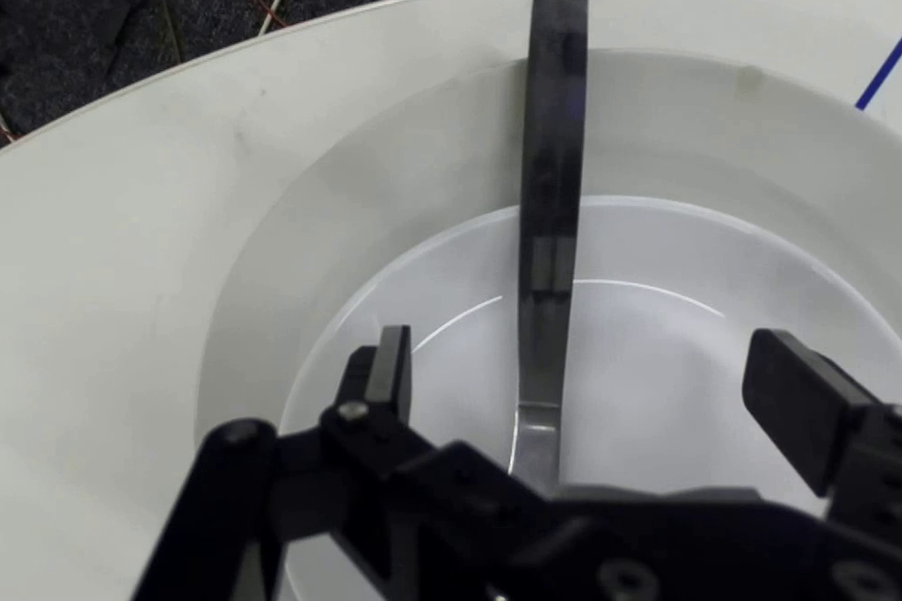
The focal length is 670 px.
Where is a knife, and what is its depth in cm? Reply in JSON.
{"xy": [553, 174], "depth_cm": 16.8}
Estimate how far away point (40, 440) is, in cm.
24.8
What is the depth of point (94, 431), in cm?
24.4
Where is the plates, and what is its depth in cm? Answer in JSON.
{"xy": [836, 174], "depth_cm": 16.8}
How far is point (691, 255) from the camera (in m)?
0.18
